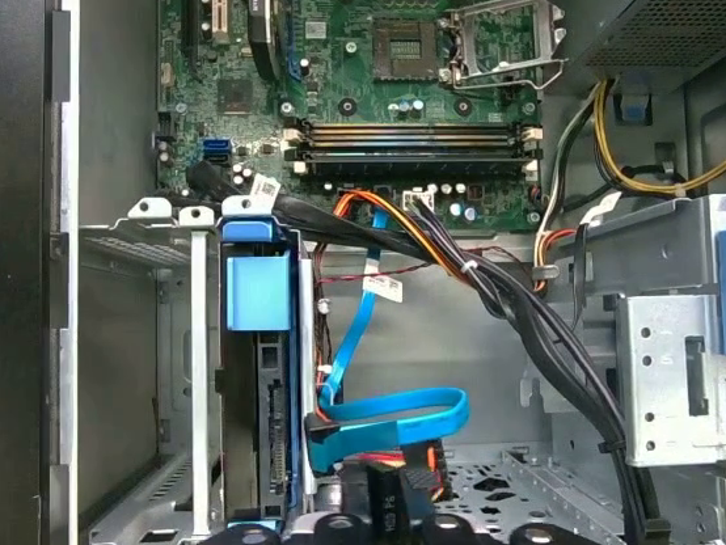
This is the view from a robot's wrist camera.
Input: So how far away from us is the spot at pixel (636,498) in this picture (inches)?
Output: 7.2 inches
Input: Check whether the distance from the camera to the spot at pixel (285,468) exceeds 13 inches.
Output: No
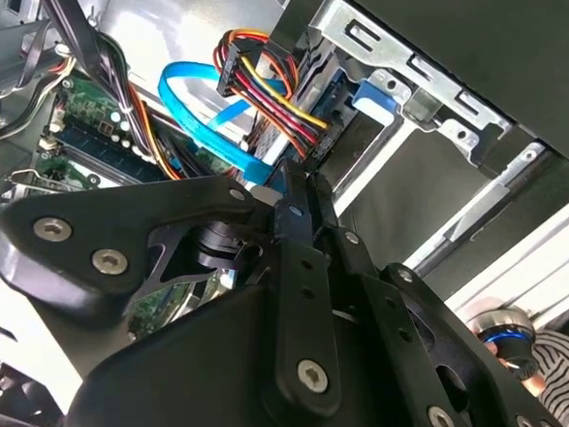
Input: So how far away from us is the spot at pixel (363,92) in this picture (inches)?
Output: 5.6 inches
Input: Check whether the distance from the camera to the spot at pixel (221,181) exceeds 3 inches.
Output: Yes
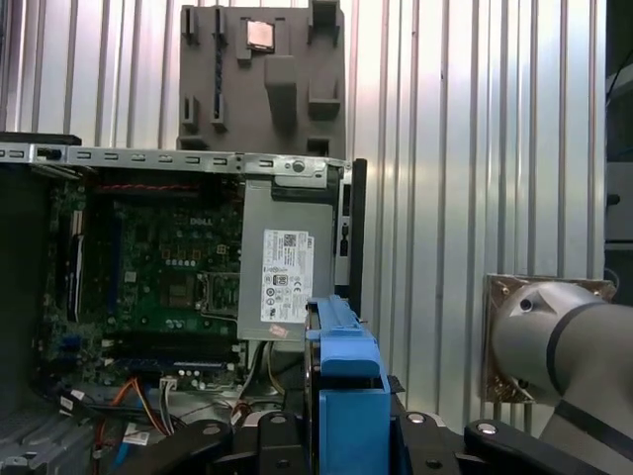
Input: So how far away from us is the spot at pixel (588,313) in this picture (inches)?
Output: 15.2 inches
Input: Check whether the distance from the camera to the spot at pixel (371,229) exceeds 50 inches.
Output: No
